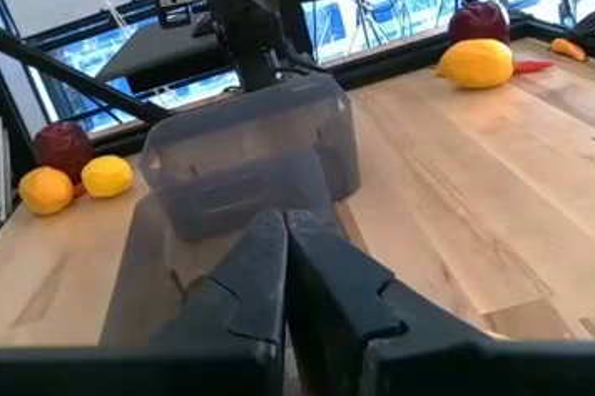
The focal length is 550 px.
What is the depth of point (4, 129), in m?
0.748
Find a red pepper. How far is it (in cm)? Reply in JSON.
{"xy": [532, 66], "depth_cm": 61.9}
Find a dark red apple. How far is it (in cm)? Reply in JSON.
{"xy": [480, 20], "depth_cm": 64.8}
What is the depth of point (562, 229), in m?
0.360
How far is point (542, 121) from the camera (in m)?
0.506
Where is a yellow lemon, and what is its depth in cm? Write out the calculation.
Location: (107, 172)
Edge pixels: (82, 176), (131, 176)
Span in the image = 131 - 82 = 49 px
Real span ~ 5.7 cm
Distance from the camera = focal length * real span / span in the image = 550 * 5.7 / 49 = 64.0 cm
